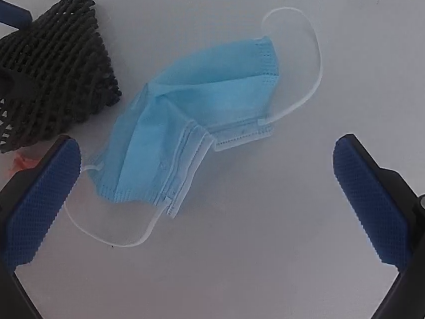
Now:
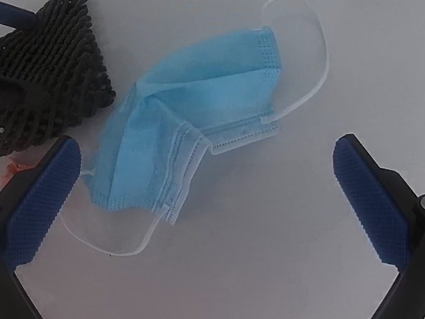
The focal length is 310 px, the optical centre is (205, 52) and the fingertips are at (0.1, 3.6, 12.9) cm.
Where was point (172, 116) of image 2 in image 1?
[181, 114]
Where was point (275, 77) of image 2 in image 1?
[273, 83]
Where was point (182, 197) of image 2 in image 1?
[184, 191]
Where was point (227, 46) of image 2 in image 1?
[232, 53]
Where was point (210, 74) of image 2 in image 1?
[215, 78]
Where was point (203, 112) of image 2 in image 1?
[208, 112]
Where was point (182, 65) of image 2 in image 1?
[191, 69]
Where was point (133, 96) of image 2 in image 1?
[144, 95]
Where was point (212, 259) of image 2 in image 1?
[210, 252]
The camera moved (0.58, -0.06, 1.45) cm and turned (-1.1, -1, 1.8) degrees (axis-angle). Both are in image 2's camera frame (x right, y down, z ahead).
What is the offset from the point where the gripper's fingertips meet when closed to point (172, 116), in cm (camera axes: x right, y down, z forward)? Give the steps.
In image 1: (181, 114)
Lens distortion: small
Without the rotation = (181, 114) rotated by (1.1, 1, -1.8) degrees = (188, 108)
Disparity in x = 188 - 172 = 16 px
Pixels from centre = 188 - 205 = -17 px
Depth = (focal length * move right - pixels from centre * move ahead) / disparity = (310 * 0.58 - (-17) * 1.45) / 16 = (179.8 - (-24.65)) / 16 = 204.45 / 16 = 12.8 cm
Right of the camera = (x - centre x) * depth / focal length = (172 - 205) * 12.8 / 310 = -1.4 cm
Down from the camera = (y - centre y) * depth / focal length = (116 - 52) * 12.8 / 310 = 2.6 cm
Offset = (right, down, depth) - fingertips = (-1.4, 2.6, 12.8) - (0.1, 3.6, 12.9) = (-1.5, -1.0, -0.1) cm
Between the fingers? yes
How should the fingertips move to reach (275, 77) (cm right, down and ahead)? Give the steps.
In image 1: (273, 83)
Lens distortion: small
Without the rotation = (273, 83) rotated by (1.1, 1, -1.8) degrees = (279, 75)
Disparity in x = 279 - 275 = 4 px, too small to triangulate
Depth by eye: about 17.3 cm
Right of the camera = (x - centre x) * depth / focal length = (275 - 205) * 17.3 / 310 = 3.9 cm
Down from the camera = (y - centre y) * depth / focal length = (77 - 52) * 17.3 / 310 = 1.4 cm
Offset = (right, down, depth) - fingertips = (3.9, 1.4, 17.3) - (0.1, 3.6, 12.9) = (3.8, -2.2, 4.4) cm
Between the fingers? no
